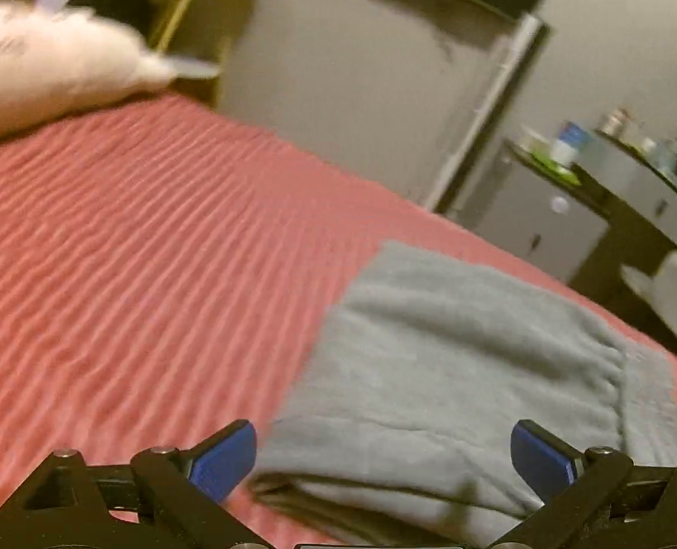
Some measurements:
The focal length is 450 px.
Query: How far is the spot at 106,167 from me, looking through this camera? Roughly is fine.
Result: about 37cm
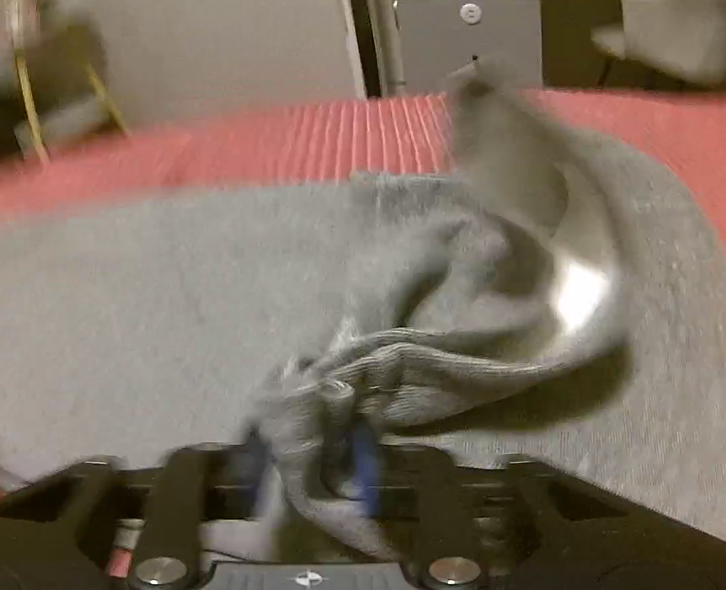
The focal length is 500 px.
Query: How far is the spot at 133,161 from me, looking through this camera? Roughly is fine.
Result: about 53cm
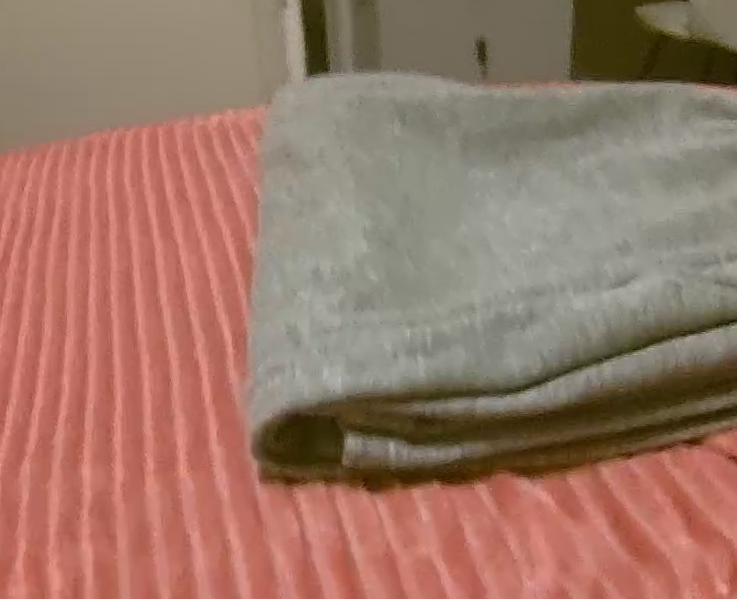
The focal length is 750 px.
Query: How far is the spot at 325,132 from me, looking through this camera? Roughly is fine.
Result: about 35cm
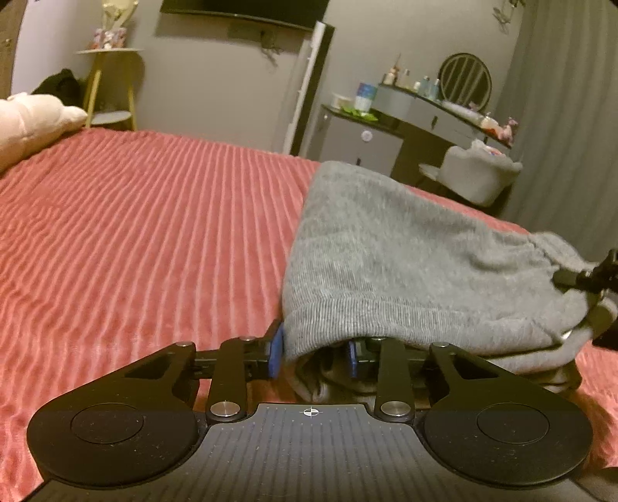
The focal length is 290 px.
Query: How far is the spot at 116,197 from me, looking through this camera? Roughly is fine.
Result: about 27cm
